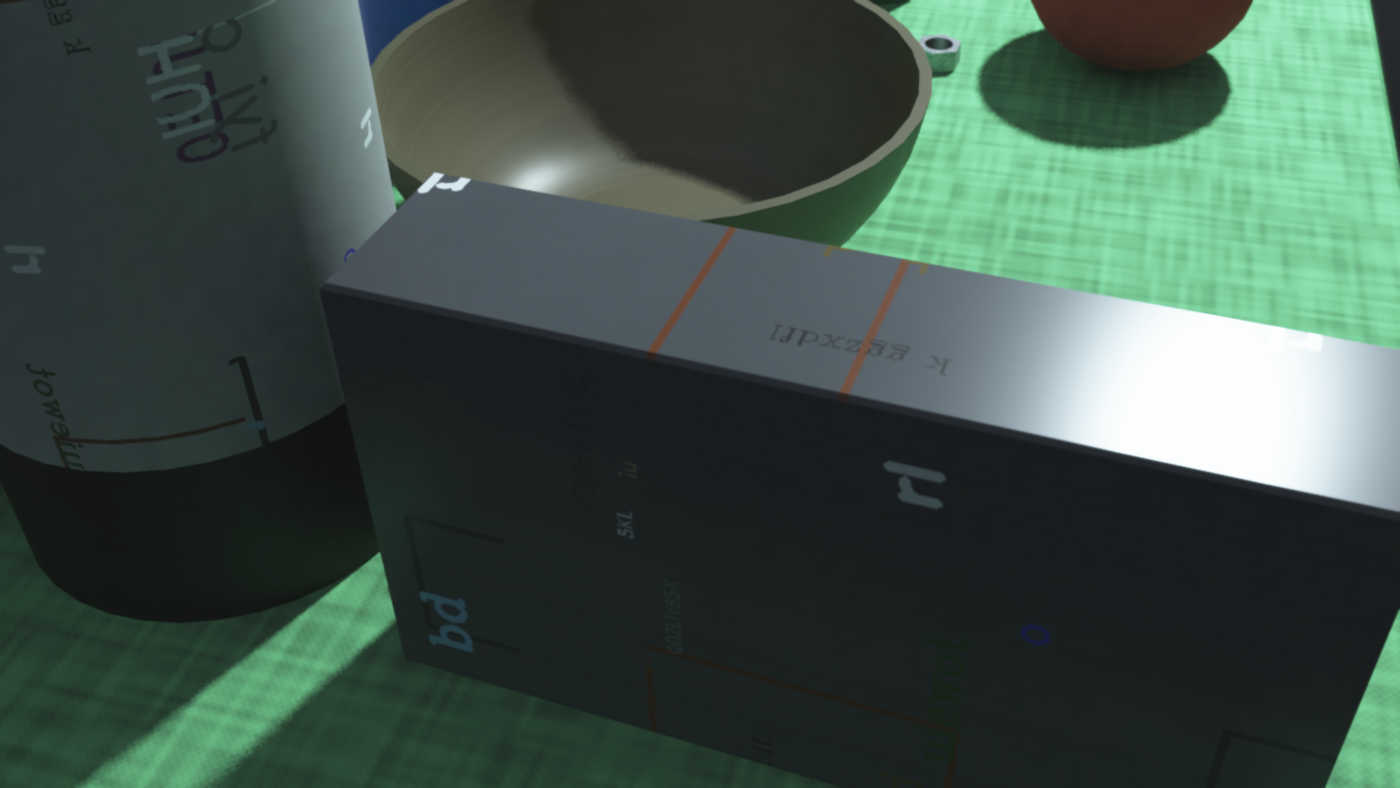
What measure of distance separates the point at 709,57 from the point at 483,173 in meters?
0.074

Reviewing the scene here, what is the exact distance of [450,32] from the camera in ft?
1.256

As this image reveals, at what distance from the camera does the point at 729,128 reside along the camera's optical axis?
40.6 cm

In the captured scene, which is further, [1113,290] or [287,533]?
[1113,290]

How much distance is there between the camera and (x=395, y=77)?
36.3cm

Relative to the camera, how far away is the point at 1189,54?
1.418 feet

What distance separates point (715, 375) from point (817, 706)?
0.221 ft

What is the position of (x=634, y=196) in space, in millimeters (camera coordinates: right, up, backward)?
(-18, 54, -395)

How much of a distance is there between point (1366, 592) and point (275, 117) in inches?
6.92

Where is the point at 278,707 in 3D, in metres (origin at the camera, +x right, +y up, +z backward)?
(-0.078, -0.058, -0.266)

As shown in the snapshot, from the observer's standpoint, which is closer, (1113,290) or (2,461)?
(2,461)

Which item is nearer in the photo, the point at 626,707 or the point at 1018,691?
the point at 1018,691

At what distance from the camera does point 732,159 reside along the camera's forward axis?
1.323 feet

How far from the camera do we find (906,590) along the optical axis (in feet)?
0.701

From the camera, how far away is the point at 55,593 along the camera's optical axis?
0.290 m

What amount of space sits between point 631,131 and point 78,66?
21.3cm

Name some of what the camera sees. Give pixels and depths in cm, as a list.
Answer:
- nut (941, 52): 45.1 cm

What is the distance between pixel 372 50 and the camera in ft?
1.382
